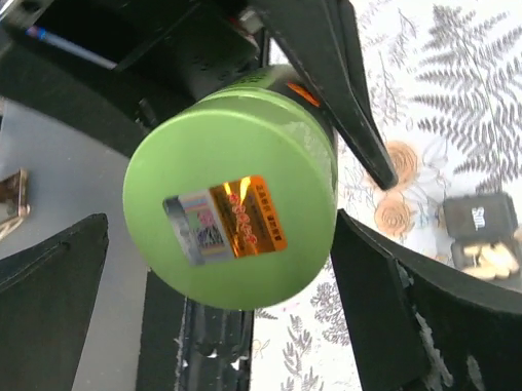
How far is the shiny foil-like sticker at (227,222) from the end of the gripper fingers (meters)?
Around 0.060 m, I'd say.
